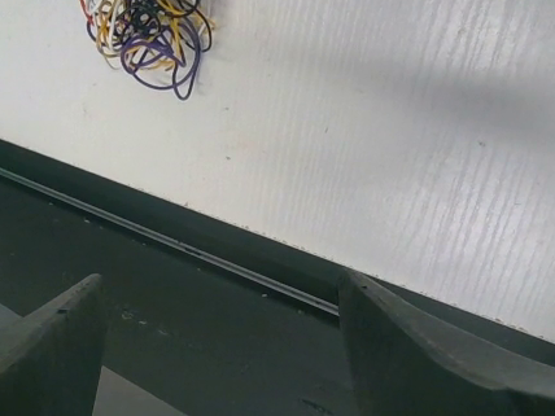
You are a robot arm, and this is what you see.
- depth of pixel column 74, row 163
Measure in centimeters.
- 35.7 centimeters
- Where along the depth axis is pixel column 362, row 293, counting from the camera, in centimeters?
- 12.6 centimeters
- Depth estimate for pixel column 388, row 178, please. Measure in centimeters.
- 25.9 centimeters
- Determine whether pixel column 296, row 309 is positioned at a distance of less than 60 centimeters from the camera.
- Yes
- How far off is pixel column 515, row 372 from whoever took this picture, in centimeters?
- 7.7 centimeters
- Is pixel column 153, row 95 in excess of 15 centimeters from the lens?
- Yes
